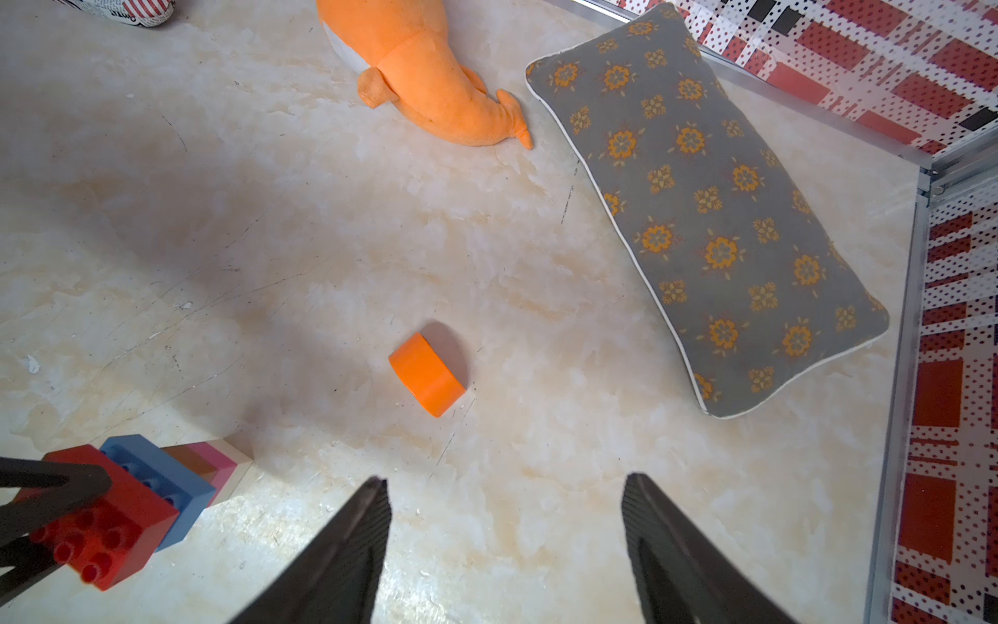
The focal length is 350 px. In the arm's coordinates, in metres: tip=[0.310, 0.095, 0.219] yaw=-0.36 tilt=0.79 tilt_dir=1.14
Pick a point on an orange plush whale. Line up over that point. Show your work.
Orange plush whale: at (386, 35)
Spot straight below the gripper: (486, 455)
Offset right in the picture ~ -0.094 m
Offset up in the picture ~ 0.319 m
Picture right, in the arm's axes = (cos(yaw), sin(yaw)) = (cos(-0.36), sin(-0.36)) = (0.936, -0.352)
Picture up, in the arm's axes = (-sin(yaw), cos(yaw)) = (0.352, 0.936)
Move = offset right * picture right + offset up * picture up = -0.094 * (0.936, -0.352) + 0.319 * (0.352, 0.936) = (0.024, 0.332) m
New position = tip + move = (0.310, 0.095) + (0.024, 0.332) = (0.334, 0.427) m
Length of the move = sqrt(0.024**2 + 0.332**2) = 0.333 m
Lined up before the move (within 0.02 m)? 0.333 >= 0.02, so no
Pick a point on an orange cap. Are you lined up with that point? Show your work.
Orange cap: at (424, 373)
Spot straight below the gripper: (486, 455)
Offset right in the picture ~ -0.049 m
Offset up in the picture ~ 0.057 m
Picture right, in the arm's axes = (cos(yaw), sin(yaw)) = (cos(-0.36), sin(-0.36)) = (0.936, -0.352)
Picture up, in the arm's axes = (-sin(yaw), cos(yaw)) = (0.352, 0.936)
Move = offset right * picture right + offset up * picture up = -0.049 * (0.936, -0.352) + 0.057 * (0.352, 0.936) = (-0.026, 0.071) m
New position = tip + move = (0.310, 0.095) + (-0.026, 0.071) = (0.284, 0.166) m
Length of the move = sqrt((-0.026)**2 + 0.071**2) = 0.076 m
Lined up (within 0.02 m)? 0.076 >= 0.02, so no
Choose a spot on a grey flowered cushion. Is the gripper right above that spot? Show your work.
Grey flowered cushion: at (767, 306)
Spot straight below the gripper: (486, 455)
Offset right in the picture ~ 0.223 m
Offset up in the picture ~ 0.109 m
Picture right, in the arm's axes = (cos(yaw), sin(yaw)) = (cos(-0.36), sin(-0.36)) = (0.936, -0.352)
Picture up, in the arm's axes = (-sin(yaw), cos(yaw)) = (0.352, 0.936)
Move = offset right * picture right + offset up * picture up = 0.223 * (0.936, -0.352) + 0.109 * (0.352, 0.936) = (0.247, 0.024) m
New position = tip + move = (0.310, 0.095) + (0.247, 0.024) = (0.557, 0.119) m
Length of the move = sqrt(0.247**2 + 0.024**2) = 0.248 m
Lined up (within 0.02 m)? 0.248 >= 0.02, so no
